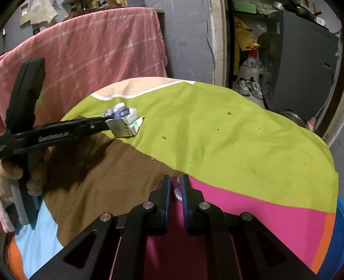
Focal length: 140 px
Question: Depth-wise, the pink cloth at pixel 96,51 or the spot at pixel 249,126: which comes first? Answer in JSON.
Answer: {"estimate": "spot at pixel 249,126"}

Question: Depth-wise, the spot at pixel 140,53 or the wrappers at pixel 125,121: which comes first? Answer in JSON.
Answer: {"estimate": "wrappers at pixel 125,121"}

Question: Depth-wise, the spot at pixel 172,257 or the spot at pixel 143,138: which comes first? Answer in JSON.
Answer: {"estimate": "spot at pixel 172,257"}

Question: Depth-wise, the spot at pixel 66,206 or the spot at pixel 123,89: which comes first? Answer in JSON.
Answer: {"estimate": "spot at pixel 66,206"}

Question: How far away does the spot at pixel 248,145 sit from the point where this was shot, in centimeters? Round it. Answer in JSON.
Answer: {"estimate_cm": 14}

